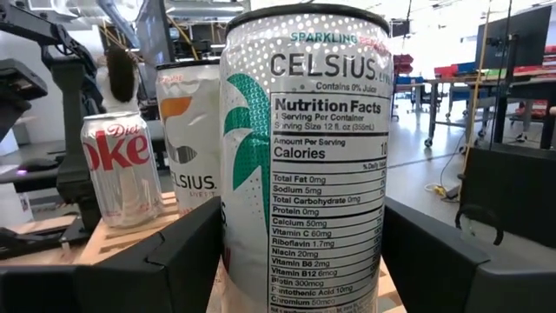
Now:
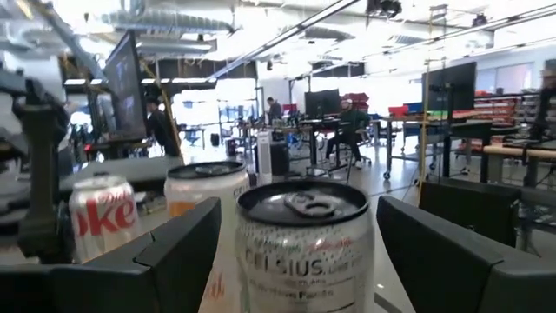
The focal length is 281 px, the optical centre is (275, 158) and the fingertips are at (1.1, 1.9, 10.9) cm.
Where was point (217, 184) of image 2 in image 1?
[214, 70]
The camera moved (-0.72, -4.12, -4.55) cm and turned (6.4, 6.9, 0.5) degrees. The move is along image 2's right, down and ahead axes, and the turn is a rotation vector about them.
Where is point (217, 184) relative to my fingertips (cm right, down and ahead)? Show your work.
Same point in image 1: (214, 70)
Lens distortion: small
Without the rotation = (214, 70) rotated by (-6.4, -6.9, -0.5) degrees = (179, 102)
Parallax in y = 102 - 184 = -82 px
Pixels from centre = 102 - 158 = -56 px
Depth = (focal length · move down - pixels from centre · move ahead) / parallax = (281 · (-4.12) - (-56) · (-4.55)) / (-82) = (-1157.72 - 254.8) / (-82) = -1412.52 / (-82) = 17.2 cm
Right of the camera = (x - centre x) · depth / focal length = (217 - 275) · 17.2 / 281 = -3.6 cm
Down from the camera = (y - centre y) · depth / focal length = (184 - 158) · 17.2 / 281 = 1.6 cm
From the fingertips = (right, down, depth) - fingertips = (-3.6, 1.6, 17.2) - (1.1, 1.9, 10.9) = (-4.7, -0.3, 6.3) cm
Is that point where the fingertips would close? no
